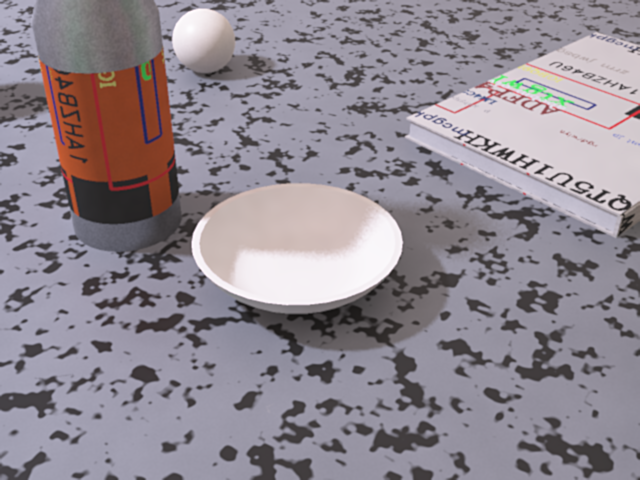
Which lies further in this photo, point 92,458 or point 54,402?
point 54,402

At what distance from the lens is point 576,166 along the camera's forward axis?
40.5 centimetres

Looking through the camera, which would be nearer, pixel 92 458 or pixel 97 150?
pixel 92 458

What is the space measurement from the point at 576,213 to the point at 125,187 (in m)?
0.212

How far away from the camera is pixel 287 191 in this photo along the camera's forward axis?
0.373 m

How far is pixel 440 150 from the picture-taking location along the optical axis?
44.1 centimetres

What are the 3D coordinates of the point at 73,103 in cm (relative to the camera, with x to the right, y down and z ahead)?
(-9.9, -5.5, 32.4)

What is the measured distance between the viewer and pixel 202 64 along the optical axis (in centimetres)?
50.8

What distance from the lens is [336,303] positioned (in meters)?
0.310

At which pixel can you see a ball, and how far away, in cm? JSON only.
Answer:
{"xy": [203, 40], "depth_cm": 49.9}

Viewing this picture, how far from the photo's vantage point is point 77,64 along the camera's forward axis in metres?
0.313

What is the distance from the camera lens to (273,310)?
0.312 m

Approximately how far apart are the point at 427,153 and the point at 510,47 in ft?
0.555

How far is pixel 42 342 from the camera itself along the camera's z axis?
316mm

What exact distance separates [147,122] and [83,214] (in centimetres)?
5.4

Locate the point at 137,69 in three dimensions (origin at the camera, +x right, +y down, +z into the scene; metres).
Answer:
(-0.073, -0.068, 0.322)

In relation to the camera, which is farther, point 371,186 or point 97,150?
point 371,186

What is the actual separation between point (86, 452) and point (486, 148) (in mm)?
251
